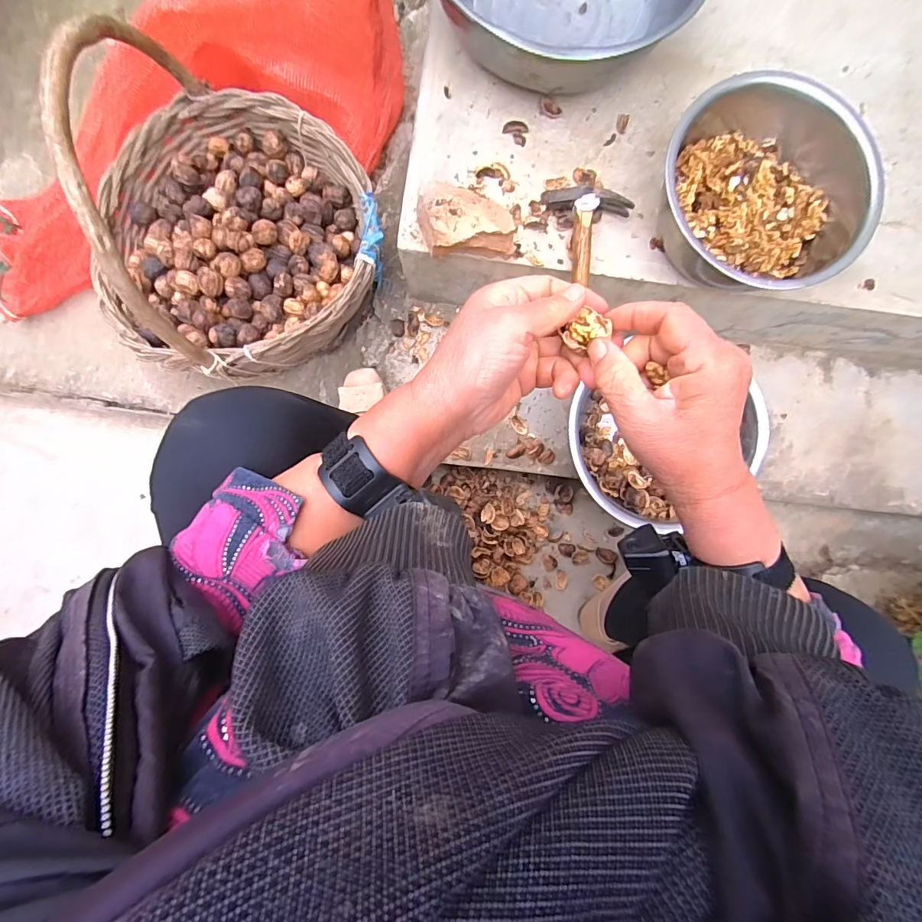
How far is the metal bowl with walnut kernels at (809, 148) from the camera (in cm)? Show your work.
Edges: (663, 180), (885, 180)
Real size ≈ 28.3 cm
Size in pixels = 885 - 663 = 222 px
Focal length ≈ 440 px
Depth = focal length × real size / size in pixels = 440 × 28.3 / 222 = 56.1 cm
